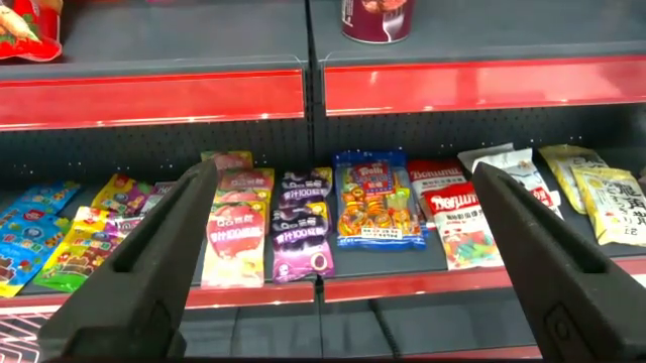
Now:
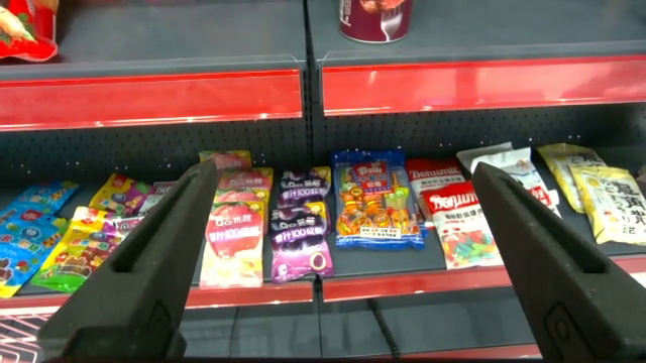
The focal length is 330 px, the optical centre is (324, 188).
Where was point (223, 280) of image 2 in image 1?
[224, 281]
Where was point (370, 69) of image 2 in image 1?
[372, 69]
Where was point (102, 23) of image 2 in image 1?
[105, 24]
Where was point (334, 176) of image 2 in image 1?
[336, 177]
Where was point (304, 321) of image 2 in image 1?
[305, 322]
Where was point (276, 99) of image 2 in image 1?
[278, 99]
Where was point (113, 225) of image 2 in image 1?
[115, 225]
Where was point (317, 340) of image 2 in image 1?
[318, 341]
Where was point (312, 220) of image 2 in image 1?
[313, 220]
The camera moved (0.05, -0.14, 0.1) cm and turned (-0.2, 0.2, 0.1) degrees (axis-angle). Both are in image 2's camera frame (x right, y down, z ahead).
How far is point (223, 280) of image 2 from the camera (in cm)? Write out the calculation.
Match in image 1: (224, 281)
Lens distortion: small
With the camera's turn undone = (224, 281) rotated by (0.2, -0.2, -0.1) degrees = (223, 280)
Shift in x = 223 - 223 = 0 px, too small to triangulate
Estimated depth ~ 58.0 cm
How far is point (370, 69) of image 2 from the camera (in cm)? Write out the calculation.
Match in image 1: (372, 69)
Lens distortion: small
With the camera's turn undone = (372, 69) rotated by (0.2, -0.2, -0.1) degrees = (371, 68)
Shift in x = 371 - 370 = 1 px, too small to triangulate
Estimated depth ~ 26.7 cm
